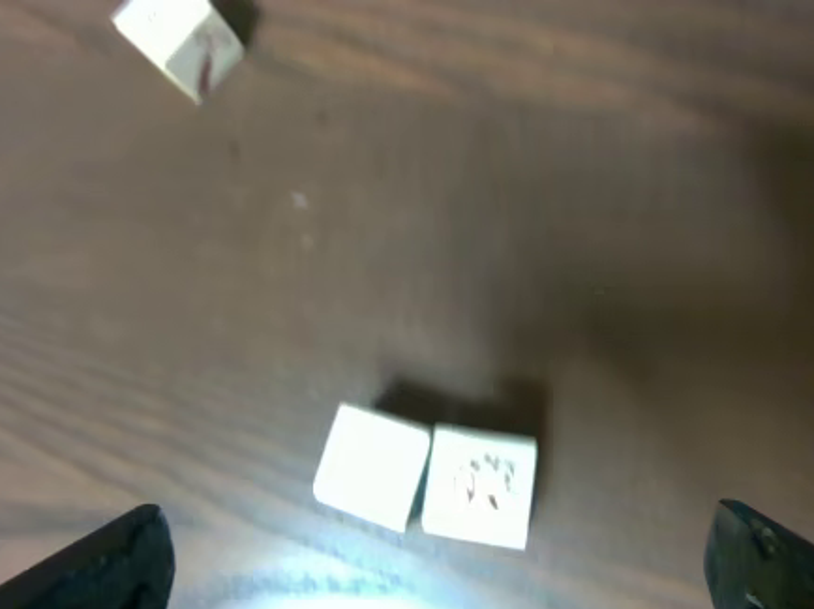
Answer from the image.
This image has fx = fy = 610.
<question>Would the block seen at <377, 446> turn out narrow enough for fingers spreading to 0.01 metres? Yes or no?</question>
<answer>No.</answer>
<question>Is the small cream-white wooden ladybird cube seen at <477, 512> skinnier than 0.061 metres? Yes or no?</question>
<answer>Yes.</answer>
